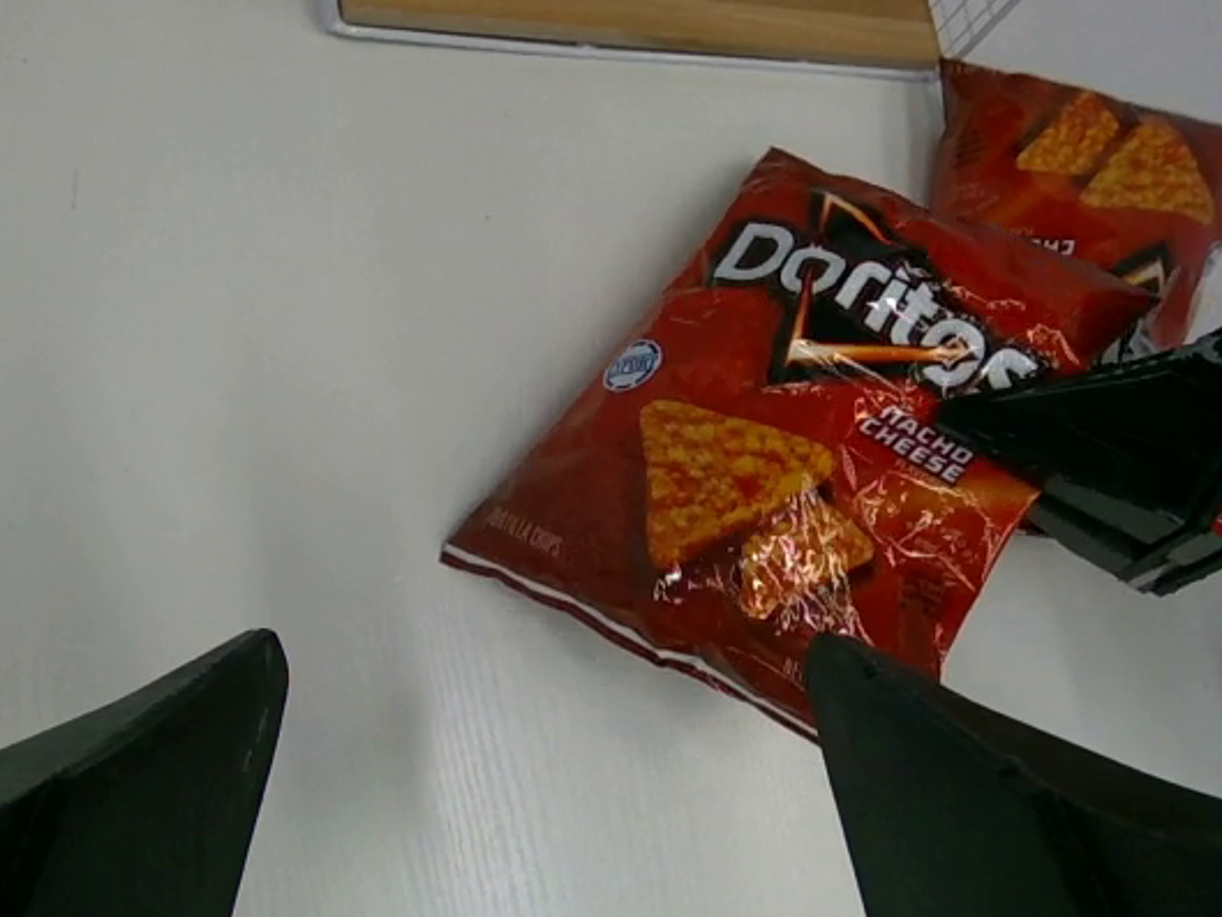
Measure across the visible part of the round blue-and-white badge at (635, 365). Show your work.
Actual size: about 2.3 cm
Edge pixels: (612, 389), (656, 345)
Apparent size = sqrt((656 - 612)^2 + (389 - 345)^2) = 62 px
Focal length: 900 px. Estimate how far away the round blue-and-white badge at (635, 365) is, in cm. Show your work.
Depth = focal length * actual size / apparent size = 900 * 2.3 / 62 = 33.4 cm
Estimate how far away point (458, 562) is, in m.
0.324
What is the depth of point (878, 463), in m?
0.302
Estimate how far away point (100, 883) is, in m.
0.089
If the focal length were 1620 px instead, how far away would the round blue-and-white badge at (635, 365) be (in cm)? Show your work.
Depth = focal length * actual size / apparent size = 1620 * 2.3 / 62 = 60.1 cm
